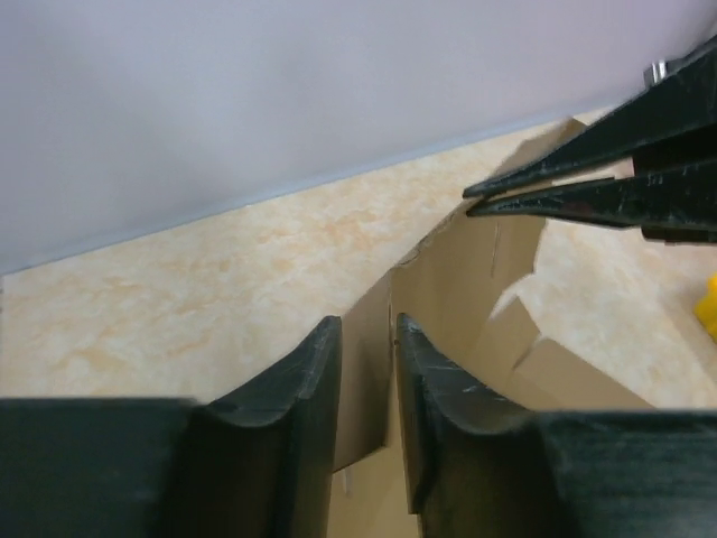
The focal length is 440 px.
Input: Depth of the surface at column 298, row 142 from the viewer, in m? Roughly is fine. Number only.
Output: 0.60
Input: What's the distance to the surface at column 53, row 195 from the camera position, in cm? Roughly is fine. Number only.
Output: 51
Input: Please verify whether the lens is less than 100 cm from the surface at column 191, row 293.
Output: yes
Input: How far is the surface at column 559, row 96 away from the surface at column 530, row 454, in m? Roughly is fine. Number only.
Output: 0.84
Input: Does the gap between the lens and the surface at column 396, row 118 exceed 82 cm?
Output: no
